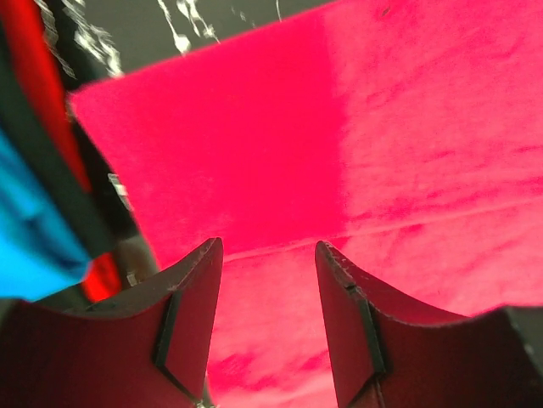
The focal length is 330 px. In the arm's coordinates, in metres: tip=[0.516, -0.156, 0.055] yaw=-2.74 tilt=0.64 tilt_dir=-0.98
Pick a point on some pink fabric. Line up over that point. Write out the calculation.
Pink fabric: pixel (374, 127)
Where the gripper would land: (277, 228)
Error right in the picture ≈ 0.047 m
Error up in the picture ≈ 0.054 m
Picture right, in the arm's axes = (cos(yaw), sin(yaw)) = (cos(-2.74), sin(-2.74)) = (-0.920, -0.391)
Picture up, in the arm's axes = (-sin(yaw), cos(yaw)) = (0.391, -0.920)
Move = error right × picture right + error up × picture up = 0.047 × (-0.920, -0.391) + 0.054 × (0.391, -0.920) = (-0.022, -0.068) m
Goal = tip + move = (0.516, -0.156) + (-0.022, -0.068) = (0.494, -0.224) m
Distance to move = √((-0.022)² + (-0.068)²) = 0.071 m
Lined up already (within 0.02 m)? 0.071 ≥ 0.02, so no
